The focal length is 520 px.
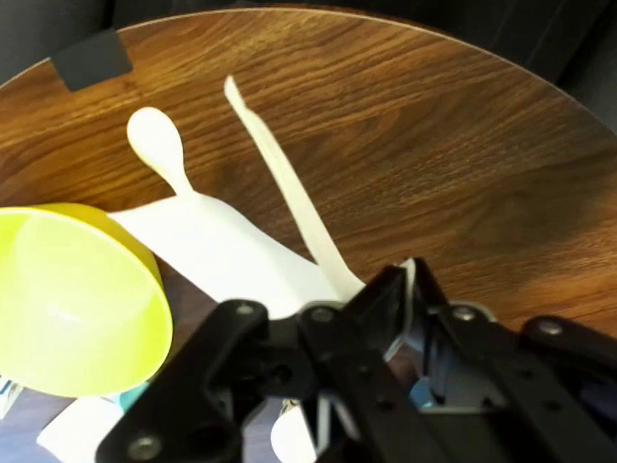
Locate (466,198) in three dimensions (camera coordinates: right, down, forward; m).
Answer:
(0.117, -0.025, 0.388)

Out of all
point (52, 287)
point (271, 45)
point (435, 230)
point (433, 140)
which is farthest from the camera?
point (52, 287)

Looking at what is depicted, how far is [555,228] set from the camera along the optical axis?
39.8cm

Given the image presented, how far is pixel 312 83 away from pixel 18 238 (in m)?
0.27

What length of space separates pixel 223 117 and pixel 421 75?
0.14 meters

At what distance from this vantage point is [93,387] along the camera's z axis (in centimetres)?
42.2

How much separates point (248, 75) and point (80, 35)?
893 mm

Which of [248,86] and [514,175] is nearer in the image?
[248,86]

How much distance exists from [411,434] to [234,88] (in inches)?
12.19

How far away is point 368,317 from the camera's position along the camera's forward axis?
0.13m

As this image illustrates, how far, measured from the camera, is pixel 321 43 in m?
0.34

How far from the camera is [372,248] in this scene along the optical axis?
16.31 inches

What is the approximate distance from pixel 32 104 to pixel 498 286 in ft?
1.25

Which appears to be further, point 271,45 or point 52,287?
point 52,287

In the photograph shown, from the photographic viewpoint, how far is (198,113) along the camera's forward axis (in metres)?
0.36

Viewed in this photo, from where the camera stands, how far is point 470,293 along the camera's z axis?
0.43 meters

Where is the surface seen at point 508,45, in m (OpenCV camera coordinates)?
(0.473, -0.439, 1.242)

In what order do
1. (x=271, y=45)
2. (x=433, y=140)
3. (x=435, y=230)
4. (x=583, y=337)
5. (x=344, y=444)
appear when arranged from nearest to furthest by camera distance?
1. (x=344, y=444)
2. (x=583, y=337)
3. (x=271, y=45)
4. (x=433, y=140)
5. (x=435, y=230)

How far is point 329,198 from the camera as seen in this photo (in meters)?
0.39

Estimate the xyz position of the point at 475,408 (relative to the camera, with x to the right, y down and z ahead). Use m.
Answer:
(0.034, 0.036, 0.106)

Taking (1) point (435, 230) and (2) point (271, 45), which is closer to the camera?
(2) point (271, 45)

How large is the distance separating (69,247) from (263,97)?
0.21 metres

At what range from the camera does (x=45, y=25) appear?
994mm
